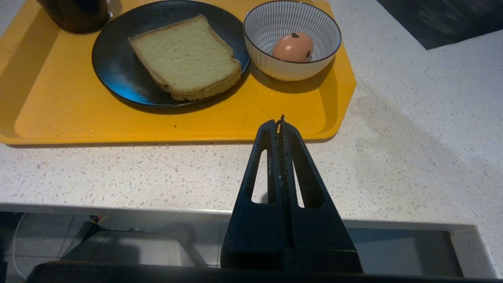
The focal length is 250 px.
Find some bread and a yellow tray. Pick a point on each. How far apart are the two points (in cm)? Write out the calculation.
Bread: at (184, 53), depth ≈ 31.0 cm
Yellow tray: at (60, 109), depth ≈ 29.6 cm
Difference in the image plane ≈ 15.9 cm
Depth difference = 31.0 - 29.6 = 1.4 cm
Total distance = √(difference in the image plane² + depth difference²) = √(15.9² + 1.4²) = 16.0 cm
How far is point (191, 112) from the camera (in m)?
0.309
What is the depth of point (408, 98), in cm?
34.5
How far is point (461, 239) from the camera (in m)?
0.277
